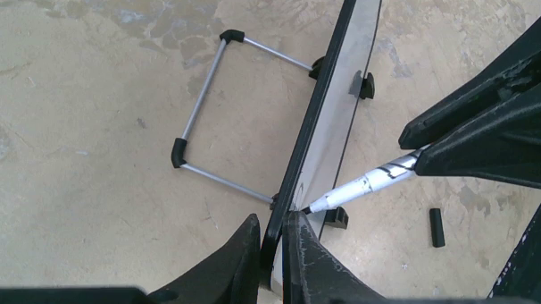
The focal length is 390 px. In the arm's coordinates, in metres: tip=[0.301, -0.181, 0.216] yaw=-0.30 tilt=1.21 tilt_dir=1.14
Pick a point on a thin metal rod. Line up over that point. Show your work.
Thin metal rod: pixel (204, 173)
Where the gripper would land: (211, 259)
Error right in the picture: about -0.012 m
Error up in the picture: about 0.073 m
Picture right, in the arm's axes = (cos(yaw), sin(yaw)) = (cos(-0.30), sin(-0.30)) = (0.955, -0.296)
Picture up, in the arm's axes = (-sin(yaw), cos(yaw)) = (0.296, 0.955)
Move = error right * picture right + error up * picture up = -0.012 * (0.955, -0.296) + 0.073 * (0.296, 0.955) = (0.010, 0.073) m
Target = tip + move = (0.301, -0.181) + (0.010, 0.073) = (0.311, -0.108) m
Distance to move = sqrt(0.010^2 + 0.073^2) = 0.074 m
Already lined up (within 0.02 m)? 0.074 >= 0.02, so no
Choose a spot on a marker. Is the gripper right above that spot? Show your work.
Marker: pixel (394, 172)
Where the gripper would land: (211, 259)
Error right in the picture: about 0.051 m
Error up in the picture: about 0.023 m
Picture right, in the arm's axes = (cos(yaw), sin(yaw)) = (cos(-0.30), sin(-0.30)) = (0.955, -0.296)
Picture up, in the arm's axes = (-sin(yaw), cos(yaw)) = (0.296, 0.955)
Move = error right * picture right + error up * picture up = 0.051 * (0.955, -0.296) + 0.023 * (0.296, 0.955) = (0.056, 0.007) m
Target = tip + move = (0.301, -0.181) + (0.056, 0.007) = (0.357, -0.174) m
Distance to move = sqrt(0.056^2 + 0.007^2) = 0.056 m
Lined up (within 0.02 m)? 0.056 >= 0.02, so no
